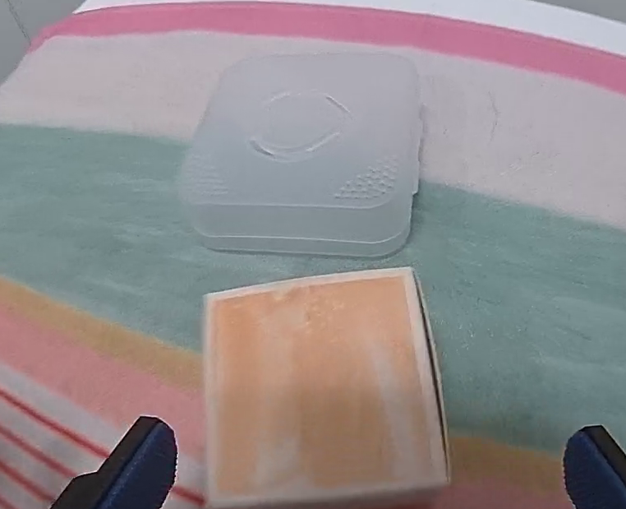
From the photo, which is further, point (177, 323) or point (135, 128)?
point (135, 128)

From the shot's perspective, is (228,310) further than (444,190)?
No

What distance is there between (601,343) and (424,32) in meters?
0.17

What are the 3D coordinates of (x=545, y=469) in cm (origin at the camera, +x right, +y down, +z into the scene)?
(6.5, 6.0, 12.2)

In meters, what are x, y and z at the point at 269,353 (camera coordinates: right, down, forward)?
(-0.010, 0.021, 0.107)

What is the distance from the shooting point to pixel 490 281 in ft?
0.51

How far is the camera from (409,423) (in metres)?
0.10

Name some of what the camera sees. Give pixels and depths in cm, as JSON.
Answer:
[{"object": "orange-faced cardboard box", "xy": [324, 392], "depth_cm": 10.1}, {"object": "translucent plastic lidded container", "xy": [304, 150], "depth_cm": 16.5}]

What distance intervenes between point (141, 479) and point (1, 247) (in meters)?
0.16

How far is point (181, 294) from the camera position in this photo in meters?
0.17

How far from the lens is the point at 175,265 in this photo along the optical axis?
180 mm

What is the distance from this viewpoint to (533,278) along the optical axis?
0.15 metres

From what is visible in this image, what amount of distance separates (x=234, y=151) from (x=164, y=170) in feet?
0.17

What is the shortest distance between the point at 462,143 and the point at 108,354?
154 millimetres

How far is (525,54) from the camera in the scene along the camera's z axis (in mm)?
213

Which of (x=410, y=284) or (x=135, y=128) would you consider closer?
(x=410, y=284)

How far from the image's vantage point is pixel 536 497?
0.12 meters

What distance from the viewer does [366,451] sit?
3.67 inches
